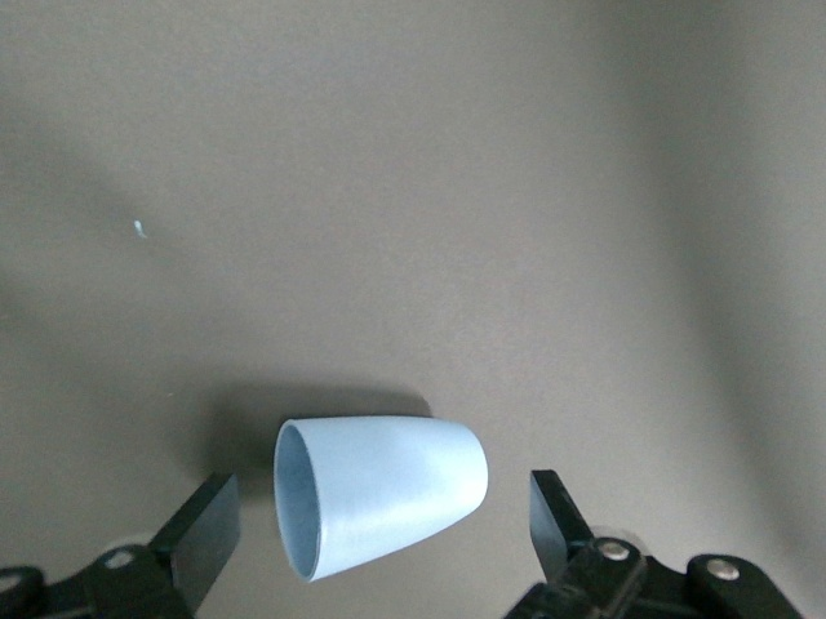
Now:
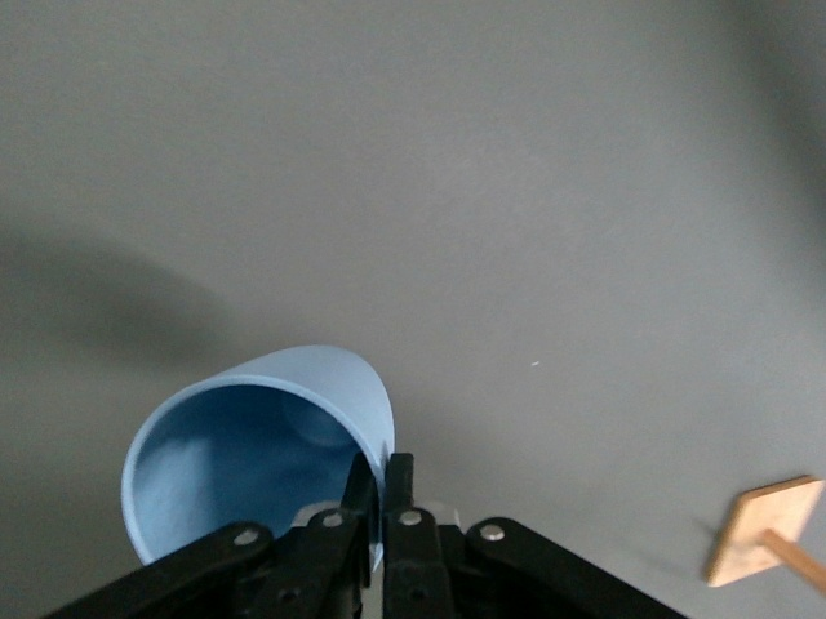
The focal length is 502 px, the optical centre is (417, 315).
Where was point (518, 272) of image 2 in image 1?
[491, 567]
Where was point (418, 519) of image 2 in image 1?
on the gripper
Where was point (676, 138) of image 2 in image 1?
[649, 459]
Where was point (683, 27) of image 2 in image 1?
[670, 378]
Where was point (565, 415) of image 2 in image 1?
out of view
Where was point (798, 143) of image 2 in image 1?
[741, 465]
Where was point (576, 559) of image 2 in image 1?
on the gripper
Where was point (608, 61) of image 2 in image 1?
[607, 400]
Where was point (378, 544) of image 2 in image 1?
on the gripper
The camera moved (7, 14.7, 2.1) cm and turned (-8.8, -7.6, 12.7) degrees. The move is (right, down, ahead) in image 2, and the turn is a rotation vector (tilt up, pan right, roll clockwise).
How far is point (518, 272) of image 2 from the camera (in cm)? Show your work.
Match in image 1: (491, 567)
Lens distortion: small
With the camera's turn undone = (491, 567) rotated by (8.8, 7.6, -12.7) degrees = (598, 456)
Parallax in y = 456 − 272 = 184 px
Pixels from centre = 456 − 315 = 141 px
Depth = (focal length × move down − pixels from centre × move ahead) ÷ parallax = (502 × 14.7 − 141 × 2.1) ÷ 184 = (7379.4 − 296.1) ÷ 184 = 7083.3 ÷ 184 = 38.5 cm
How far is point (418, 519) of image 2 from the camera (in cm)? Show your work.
Match in image 1: it moves with the camera, so can't triangulate
Depth by eye ≈ 11.9 cm
